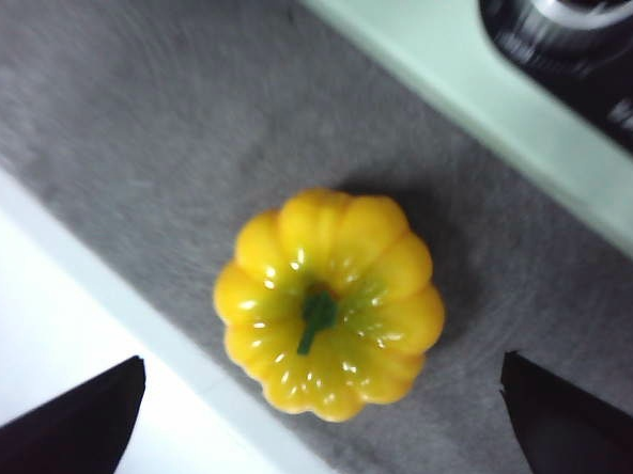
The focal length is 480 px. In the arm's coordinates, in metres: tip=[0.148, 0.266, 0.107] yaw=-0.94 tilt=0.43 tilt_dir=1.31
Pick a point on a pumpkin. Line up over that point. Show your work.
Pumpkin: at (327, 302)
Where the gripper would land: (360, 336)
Error right in the image ~ -0.011 m
Error up in the image ~ 0.012 m
Image right, in the arm's axes = (cos(yaw), sin(yaw)) = (cos(-0.94), sin(-0.94)) = (0.590, -0.808)
Image up, in the arm's axes = (-sin(yaw), cos(yaw)) = (0.808, 0.590)
Move = error right * image right + error up * image up = -0.011 * (0.590, -0.808) + 0.012 * (0.808, 0.590) = (0.003, 0.016) m
Target = tip + move = (0.148, 0.266) + (0.003, 0.016) = (0.151, 0.282) m
Length of the move = sqrt(0.003**2 + 0.016**2) = 0.016 m
Lined up before moving (within 0.02 m)? 0.016 < 0.02, so yes
